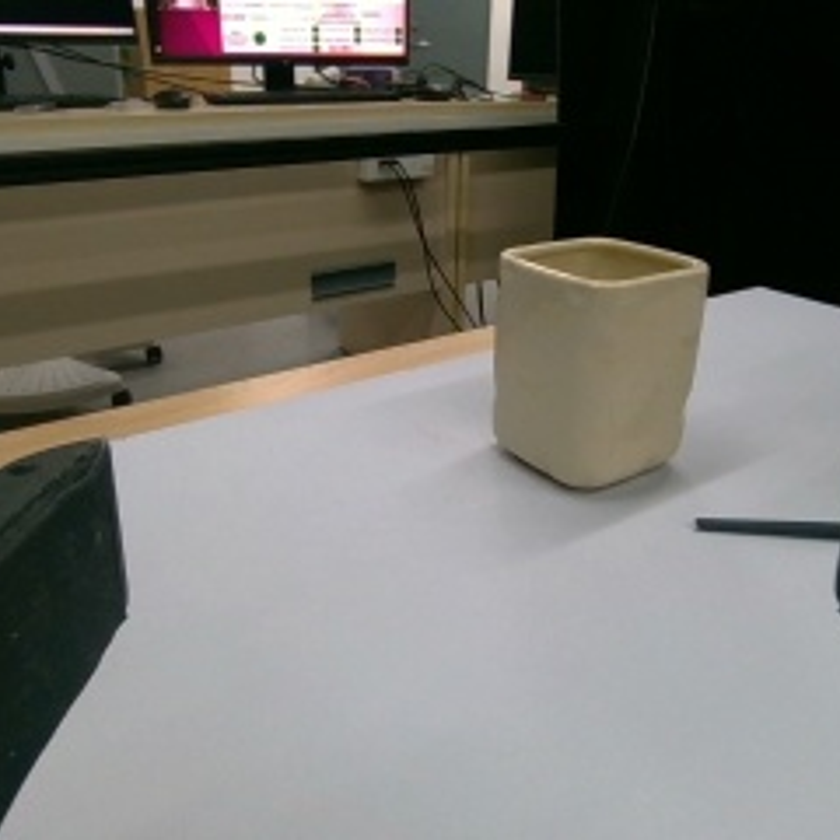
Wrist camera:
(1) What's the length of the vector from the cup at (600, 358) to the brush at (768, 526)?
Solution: Approx. 108 mm
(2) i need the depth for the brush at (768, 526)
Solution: Approx. 343 mm
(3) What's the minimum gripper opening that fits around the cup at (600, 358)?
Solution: Approx. 97 mm
